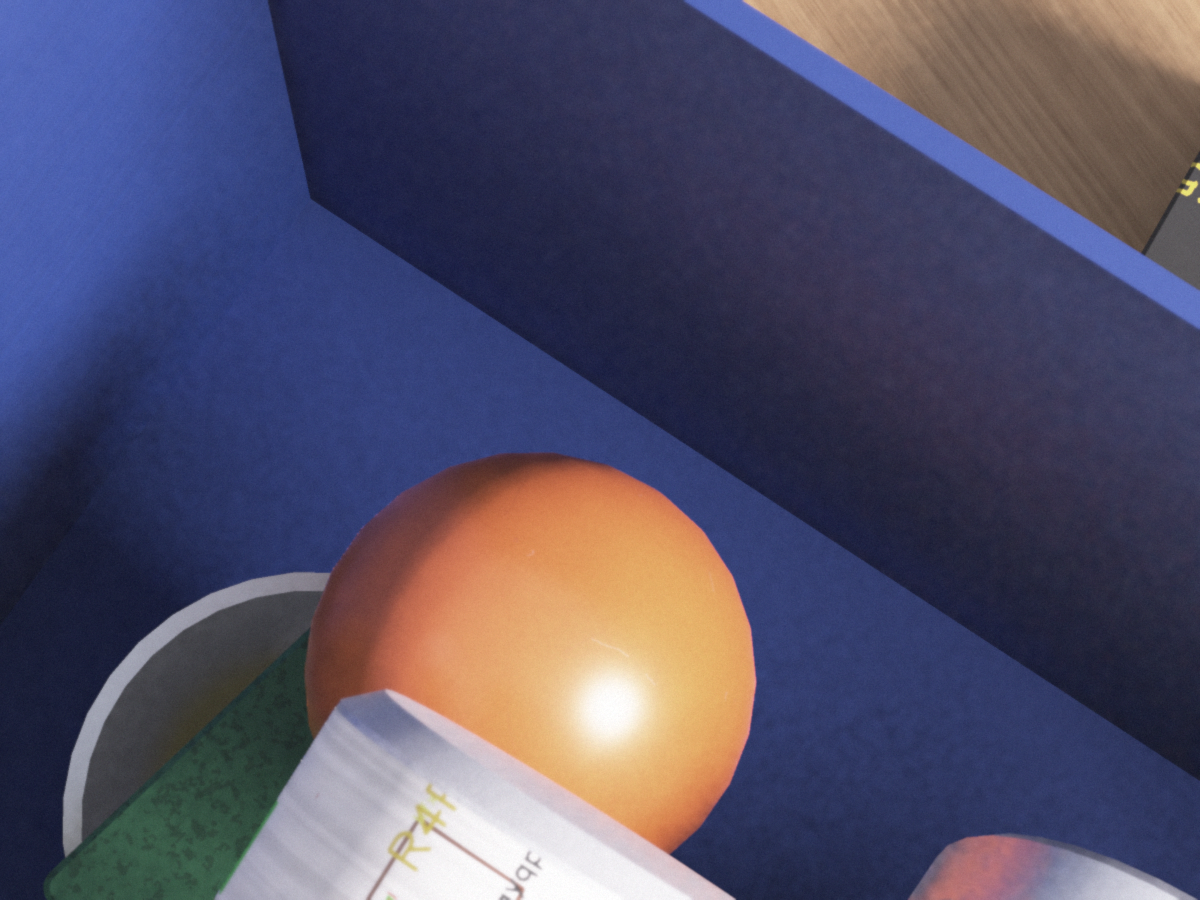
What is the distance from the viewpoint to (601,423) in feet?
2.37

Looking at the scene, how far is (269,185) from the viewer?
0.70 meters

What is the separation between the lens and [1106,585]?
0.63 meters

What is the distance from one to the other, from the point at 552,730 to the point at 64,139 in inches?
4.37

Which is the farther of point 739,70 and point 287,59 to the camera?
point 287,59

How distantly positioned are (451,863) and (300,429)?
26.0 cm

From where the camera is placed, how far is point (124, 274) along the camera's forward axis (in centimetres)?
65.0

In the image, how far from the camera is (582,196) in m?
0.62

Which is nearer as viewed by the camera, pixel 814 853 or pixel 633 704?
pixel 633 704

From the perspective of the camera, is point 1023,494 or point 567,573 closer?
point 567,573

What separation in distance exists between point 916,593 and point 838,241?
164 mm

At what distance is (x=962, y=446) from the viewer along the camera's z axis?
61.2 cm

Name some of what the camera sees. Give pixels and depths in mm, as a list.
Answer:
- ball (551,632): 564 mm

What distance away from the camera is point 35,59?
0.55 meters

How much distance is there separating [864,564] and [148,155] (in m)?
0.16

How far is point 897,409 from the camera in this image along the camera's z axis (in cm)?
61.6

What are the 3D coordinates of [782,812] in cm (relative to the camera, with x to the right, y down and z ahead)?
(3.2, 6.4, 70.4)

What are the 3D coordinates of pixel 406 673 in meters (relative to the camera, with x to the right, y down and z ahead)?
(-0.027, 0.032, 0.567)
